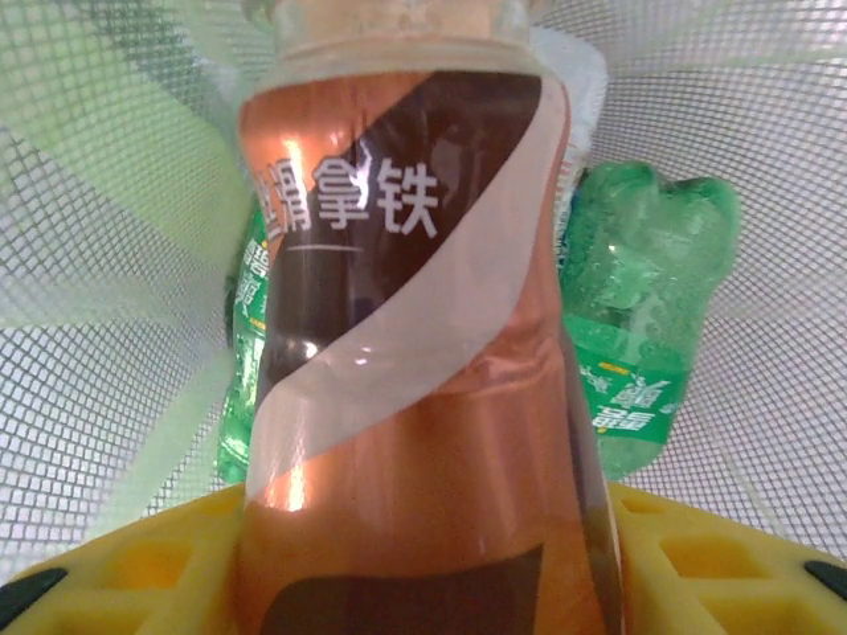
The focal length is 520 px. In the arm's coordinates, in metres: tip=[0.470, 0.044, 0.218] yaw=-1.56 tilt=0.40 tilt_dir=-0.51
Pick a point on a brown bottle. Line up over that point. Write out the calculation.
Brown bottle: pixel (399, 332)
Where the gripper would land: (432, 510)
Error right in the picture ~ -0.009 m
Error up in the picture ~ 0.036 m
Picture right, in the arm's axes = (cos(yaw), sin(yaw)) = (cos(-1.56), sin(-1.56)) = (0.011, -1.000)
Picture up, in the arm's axes = (-sin(yaw), cos(yaw)) = (1.000, 0.011)
Move = error right * picture right + error up * picture up = -0.009 * (0.011, -1.000) + 0.036 * (1.000, 0.011) = (0.036, 0.009) m
Target = tip + move = (0.470, 0.044) + (0.036, 0.009) = (0.506, 0.053) m
Distance to move = sqrt(0.036**2 + 0.009**2) = 0.037 m
Lined up before the move (within 0.02 m)? 0.037 >= 0.02, so no
